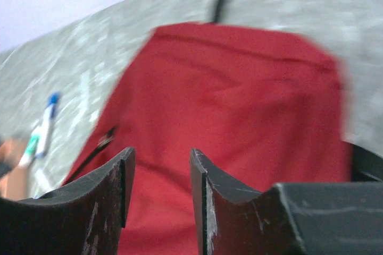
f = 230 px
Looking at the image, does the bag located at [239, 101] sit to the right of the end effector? yes
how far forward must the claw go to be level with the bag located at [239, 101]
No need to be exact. Approximately 12 cm.
